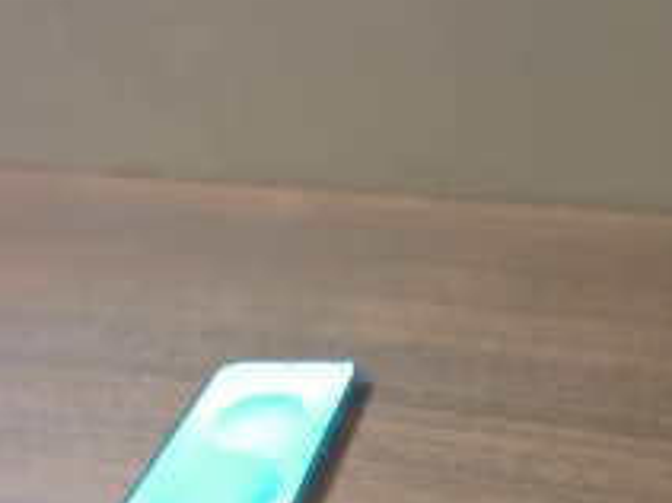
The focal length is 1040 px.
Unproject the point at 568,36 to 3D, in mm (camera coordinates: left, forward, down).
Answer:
(-137, 596, -127)

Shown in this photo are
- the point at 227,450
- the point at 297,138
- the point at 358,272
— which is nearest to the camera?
the point at 227,450

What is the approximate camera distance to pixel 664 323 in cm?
49.7

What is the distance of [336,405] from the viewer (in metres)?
0.460

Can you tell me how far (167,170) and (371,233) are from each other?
0.195m

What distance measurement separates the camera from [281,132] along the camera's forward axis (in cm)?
71.9

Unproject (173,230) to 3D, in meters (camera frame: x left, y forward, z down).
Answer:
(0.095, 0.692, -0.013)

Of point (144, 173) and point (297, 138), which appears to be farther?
point (144, 173)

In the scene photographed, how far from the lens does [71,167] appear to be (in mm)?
816

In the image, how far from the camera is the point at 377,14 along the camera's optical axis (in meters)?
0.648

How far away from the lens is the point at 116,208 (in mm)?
739

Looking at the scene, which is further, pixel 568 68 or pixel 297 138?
pixel 297 138

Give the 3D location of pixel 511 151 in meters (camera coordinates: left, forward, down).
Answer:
(-0.111, 0.647, -0.063)

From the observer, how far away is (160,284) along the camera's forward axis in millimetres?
620

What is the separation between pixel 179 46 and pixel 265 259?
0.178m

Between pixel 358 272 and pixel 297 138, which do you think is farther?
pixel 297 138

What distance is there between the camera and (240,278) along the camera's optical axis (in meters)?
0.614

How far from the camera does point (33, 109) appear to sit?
0.806 meters

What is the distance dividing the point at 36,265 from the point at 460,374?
0.295m

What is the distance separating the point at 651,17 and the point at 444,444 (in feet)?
0.933

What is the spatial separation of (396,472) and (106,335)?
0.677 ft

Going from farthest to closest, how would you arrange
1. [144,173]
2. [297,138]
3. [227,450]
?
1. [144,173]
2. [297,138]
3. [227,450]

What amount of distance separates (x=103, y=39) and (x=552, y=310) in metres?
0.385
